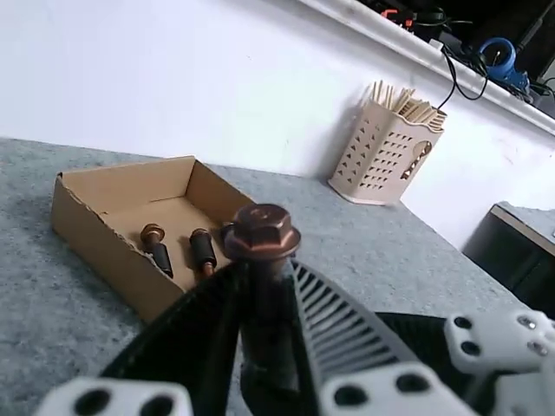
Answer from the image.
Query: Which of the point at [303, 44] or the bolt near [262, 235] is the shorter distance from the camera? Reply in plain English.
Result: In this photo, of the point at [303, 44] and the bolt near [262, 235], the one closer to the camera is the bolt near [262, 235].
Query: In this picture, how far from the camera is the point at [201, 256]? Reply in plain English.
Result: From the viewpoint of this photo, the point at [201, 256] is 34.3 centimetres away.
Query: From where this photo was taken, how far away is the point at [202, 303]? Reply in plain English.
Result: The point at [202, 303] appears at a camera distance of 10.6 centimetres.
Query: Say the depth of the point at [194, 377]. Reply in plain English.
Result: The estimated depth of the point at [194, 377] from the camera is 8.2 centimetres.
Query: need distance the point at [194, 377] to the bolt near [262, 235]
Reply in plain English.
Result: The vector from the point at [194, 377] to the bolt near [262, 235] has a length of 4.0 centimetres.
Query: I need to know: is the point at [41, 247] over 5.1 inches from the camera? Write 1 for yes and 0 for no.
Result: 1
